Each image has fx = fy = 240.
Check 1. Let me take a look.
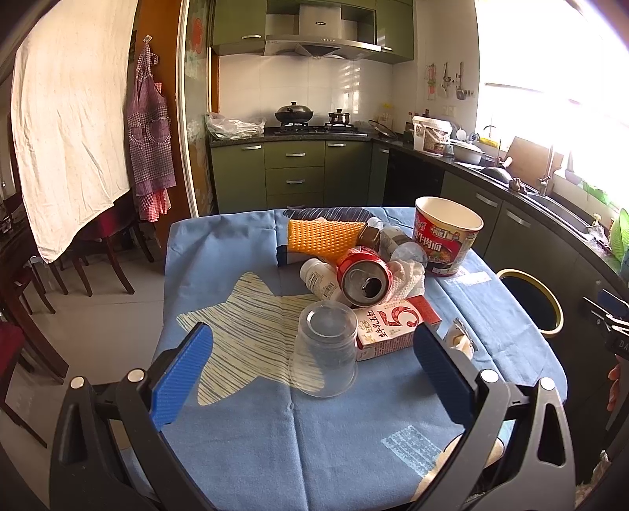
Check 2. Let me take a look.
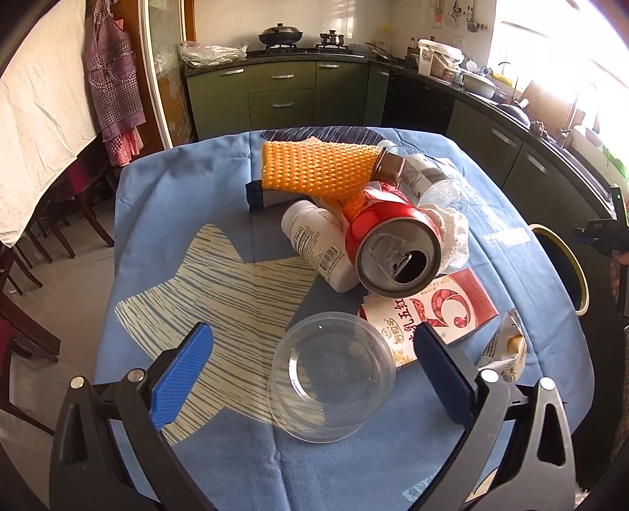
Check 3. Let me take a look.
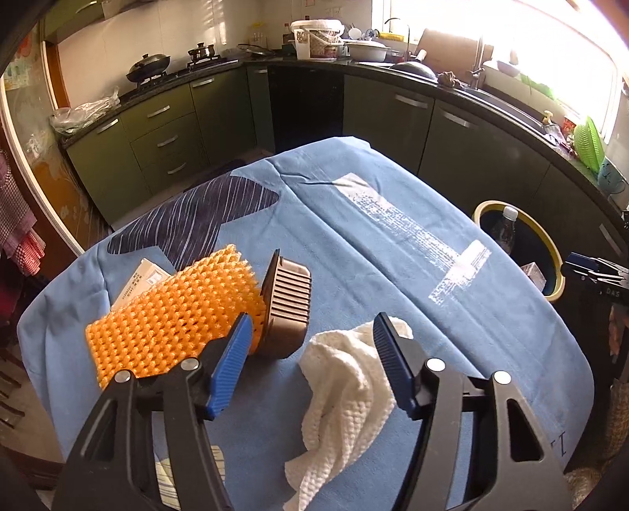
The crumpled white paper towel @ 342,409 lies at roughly 11.9cm from the camera.
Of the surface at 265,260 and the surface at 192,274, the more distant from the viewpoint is the surface at 265,260.
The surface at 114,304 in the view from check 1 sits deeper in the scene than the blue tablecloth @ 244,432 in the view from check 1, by 103.6cm.
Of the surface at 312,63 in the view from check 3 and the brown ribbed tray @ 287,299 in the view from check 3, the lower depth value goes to the brown ribbed tray @ 287,299 in the view from check 3.
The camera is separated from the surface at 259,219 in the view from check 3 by 26.8cm.
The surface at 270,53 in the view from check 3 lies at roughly 130.0cm from the camera.
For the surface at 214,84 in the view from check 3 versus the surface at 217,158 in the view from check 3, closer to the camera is the surface at 214,84 in the view from check 3.
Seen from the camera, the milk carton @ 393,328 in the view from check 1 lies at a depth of 26.0cm.
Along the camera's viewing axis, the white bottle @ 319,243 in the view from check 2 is 19.1cm out.
